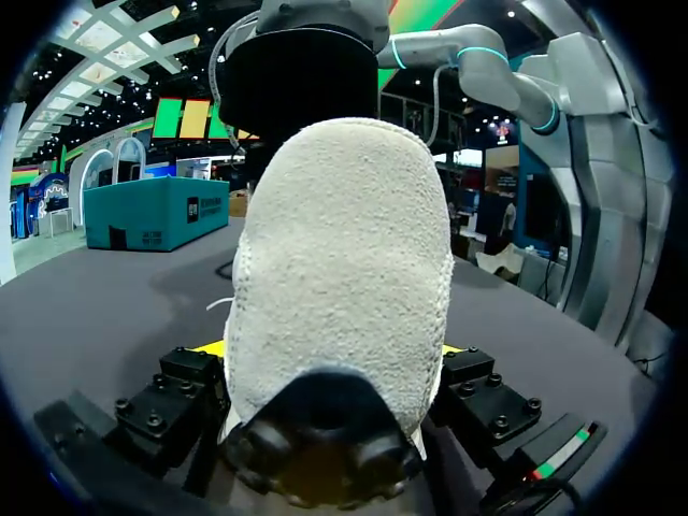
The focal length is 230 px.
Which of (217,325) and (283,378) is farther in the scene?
(217,325)

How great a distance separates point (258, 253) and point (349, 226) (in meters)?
0.026

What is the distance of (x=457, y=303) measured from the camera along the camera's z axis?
24.0 centimetres

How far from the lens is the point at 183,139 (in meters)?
3.871

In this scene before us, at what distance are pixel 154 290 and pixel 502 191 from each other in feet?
14.749

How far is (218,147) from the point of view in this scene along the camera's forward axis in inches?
172.71

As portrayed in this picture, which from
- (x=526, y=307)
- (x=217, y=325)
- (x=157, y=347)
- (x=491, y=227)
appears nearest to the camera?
(x=157, y=347)

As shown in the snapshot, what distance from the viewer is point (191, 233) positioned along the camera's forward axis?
16.88 inches

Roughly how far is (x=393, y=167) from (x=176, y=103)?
6.136 m

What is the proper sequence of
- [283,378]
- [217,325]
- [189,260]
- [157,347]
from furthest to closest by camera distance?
[189,260], [217,325], [157,347], [283,378]

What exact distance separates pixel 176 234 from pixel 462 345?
47.7 centimetres

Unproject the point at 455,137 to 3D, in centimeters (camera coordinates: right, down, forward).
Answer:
(145.2, -147.1, 222.3)

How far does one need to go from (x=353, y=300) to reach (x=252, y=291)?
27 mm

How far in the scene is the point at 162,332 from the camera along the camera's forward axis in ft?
0.448

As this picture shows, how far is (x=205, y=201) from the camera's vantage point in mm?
486

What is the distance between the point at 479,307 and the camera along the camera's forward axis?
0.743ft

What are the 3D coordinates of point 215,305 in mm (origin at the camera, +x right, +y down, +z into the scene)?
(-117, 47, 195)

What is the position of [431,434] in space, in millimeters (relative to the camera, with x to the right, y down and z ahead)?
(46, 85, 77)

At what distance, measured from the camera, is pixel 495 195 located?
331.0cm

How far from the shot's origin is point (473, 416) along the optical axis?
0.141ft

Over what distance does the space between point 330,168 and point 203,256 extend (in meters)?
0.362

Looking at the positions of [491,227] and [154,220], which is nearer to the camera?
[154,220]

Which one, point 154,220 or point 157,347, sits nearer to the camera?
point 157,347
